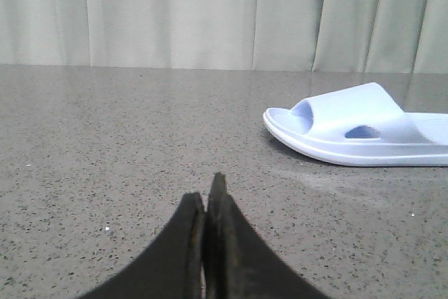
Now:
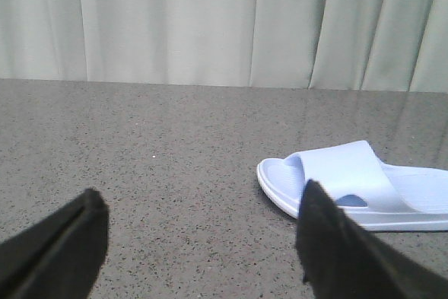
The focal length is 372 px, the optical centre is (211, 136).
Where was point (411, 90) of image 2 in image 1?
[415, 71]
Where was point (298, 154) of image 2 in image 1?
[306, 100]
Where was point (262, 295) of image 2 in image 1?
[272, 211]
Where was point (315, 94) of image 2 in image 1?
[319, 75]
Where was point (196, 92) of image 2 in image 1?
[199, 74]
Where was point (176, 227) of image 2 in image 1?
[180, 163]
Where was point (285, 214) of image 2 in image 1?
[294, 153]
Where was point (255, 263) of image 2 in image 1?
[264, 188]
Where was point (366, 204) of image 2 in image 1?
[379, 134]
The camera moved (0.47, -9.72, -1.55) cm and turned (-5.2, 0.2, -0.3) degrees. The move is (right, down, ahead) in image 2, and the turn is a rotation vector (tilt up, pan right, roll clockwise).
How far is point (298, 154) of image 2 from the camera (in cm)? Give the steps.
Match in image 1: (306, 100)
Lens distortion: small
Without the rotation = (306, 100) rotated by (5.2, -0.2, 0.3) degrees = (306, 66)
Parallax in y = 66 − 154 = -88 px
Pixels from centre = 66 − 136 = -70 px
Depth = (focal length × move down − pixels from centre × move ahead) ÷ parallax = (372 × (-9.72) − (-70) × (-1.55)) ÷ (-88) = (-3615.84 − 108.5) ÷ (-88) = -3724.34 ÷ (-88) = 42.3 cm
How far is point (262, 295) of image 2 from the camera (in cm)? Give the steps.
Match in image 1: (272, 211)
Lens distortion: small
Without the rotation = (272, 211) rotated by (5.2, -0.2, 0.3) degrees = (270, 177)
Parallax in y = 177 − 295 = -118 px
Pixels from centre = 177 − 136 = 41 px
Depth = (focal length × move down − pixels from centre × move ahead) ÷ parallax = (372 × (-9.72) − 41 × (-1.55)) ÷ (-118) = (-3615.84 − (-63.55)) ÷ (-118) = -3552.29 ÷ (-118) = 30.1 cm
